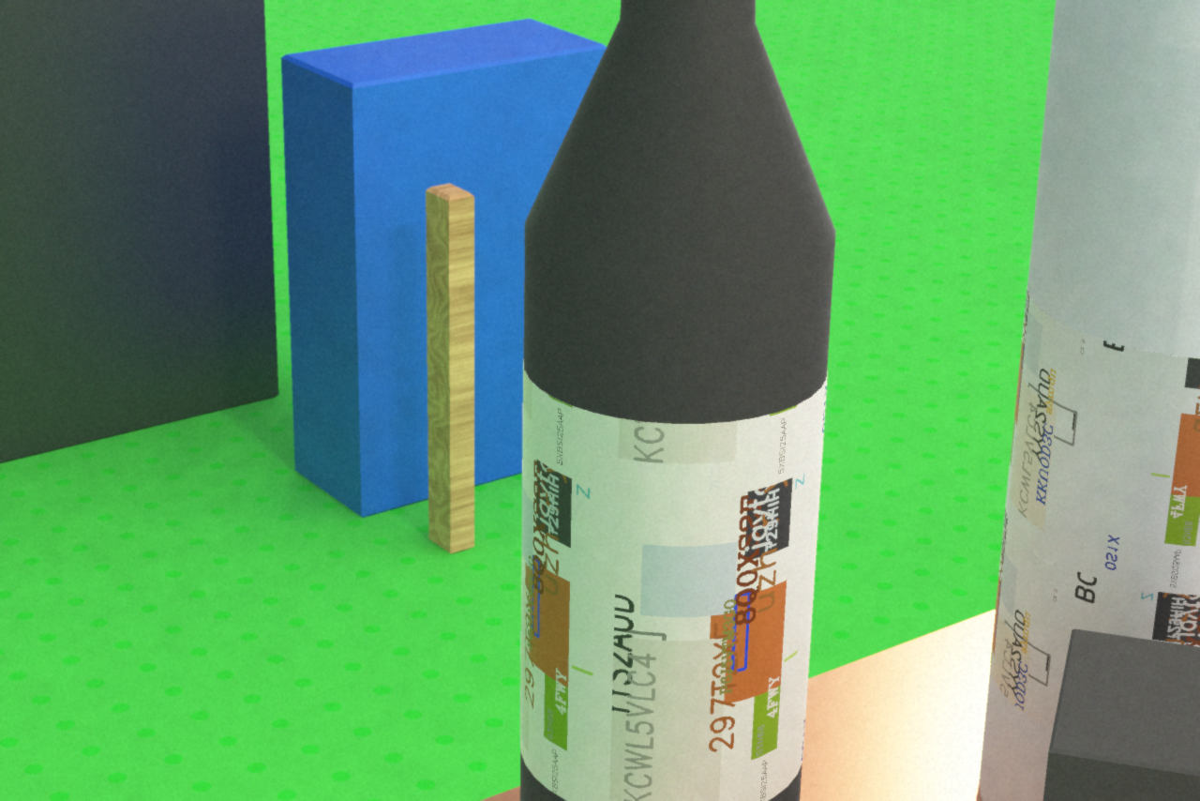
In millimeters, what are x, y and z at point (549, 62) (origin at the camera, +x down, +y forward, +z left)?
(-364, 2466, 54)

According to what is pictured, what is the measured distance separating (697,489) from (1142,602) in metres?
0.134

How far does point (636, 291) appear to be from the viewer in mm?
528

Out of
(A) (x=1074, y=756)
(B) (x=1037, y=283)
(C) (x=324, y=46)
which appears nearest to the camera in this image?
(A) (x=1074, y=756)

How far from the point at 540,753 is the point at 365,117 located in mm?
1810

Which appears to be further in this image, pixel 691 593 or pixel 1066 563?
pixel 1066 563

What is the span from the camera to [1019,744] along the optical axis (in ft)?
2.098

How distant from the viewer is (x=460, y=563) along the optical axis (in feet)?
7.958

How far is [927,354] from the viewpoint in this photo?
3012 millimetres

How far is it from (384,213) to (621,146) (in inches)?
74.50

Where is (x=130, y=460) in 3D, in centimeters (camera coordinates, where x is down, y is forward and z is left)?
(7.0, 264.8, 54.2)

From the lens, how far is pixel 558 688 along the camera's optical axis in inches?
22.83

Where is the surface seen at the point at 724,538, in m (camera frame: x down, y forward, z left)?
(0.033, 0.552, -0.030)

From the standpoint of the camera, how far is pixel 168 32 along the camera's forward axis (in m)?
2.578

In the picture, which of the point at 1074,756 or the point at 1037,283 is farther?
the point at 1037,283

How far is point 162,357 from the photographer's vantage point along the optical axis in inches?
106.77

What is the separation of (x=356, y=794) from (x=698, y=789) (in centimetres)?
147.1

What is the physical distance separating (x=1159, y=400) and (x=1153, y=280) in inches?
1.24

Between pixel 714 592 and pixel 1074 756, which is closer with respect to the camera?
pixel 1074 756

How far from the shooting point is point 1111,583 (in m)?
0.601

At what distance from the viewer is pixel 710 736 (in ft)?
1.880

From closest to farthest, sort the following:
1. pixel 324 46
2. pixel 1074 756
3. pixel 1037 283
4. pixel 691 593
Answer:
pixel 1074 756 < pixel 691 593 < pixel 1037 283 < pixel 324 46

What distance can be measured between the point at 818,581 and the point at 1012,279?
1022 mm
